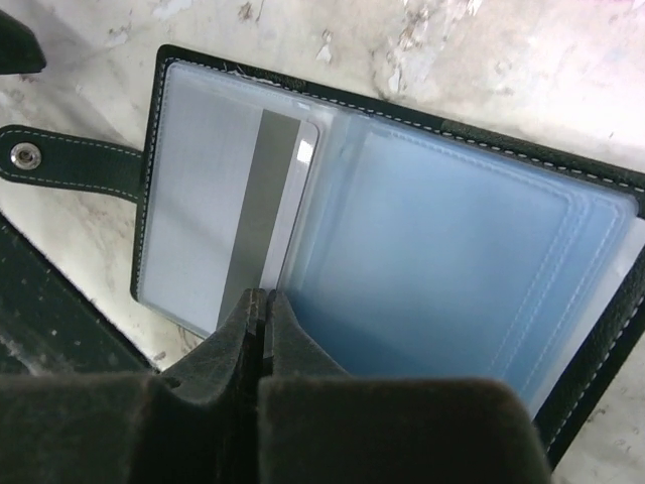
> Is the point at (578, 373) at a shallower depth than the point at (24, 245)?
Yes.
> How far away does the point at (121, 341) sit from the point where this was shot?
Approx. 0.198 meters.
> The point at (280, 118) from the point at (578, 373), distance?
Approx. 0.109 meters.
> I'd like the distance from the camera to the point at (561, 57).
Approx. 0.109 meters.
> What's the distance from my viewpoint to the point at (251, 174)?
Approx. 0.142 meters.
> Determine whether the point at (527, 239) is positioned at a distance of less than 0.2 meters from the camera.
Yes.
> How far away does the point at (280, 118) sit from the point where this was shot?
Approx. 0.135 meters.
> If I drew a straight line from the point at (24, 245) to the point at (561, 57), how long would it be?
Approx. 0.239 meters.
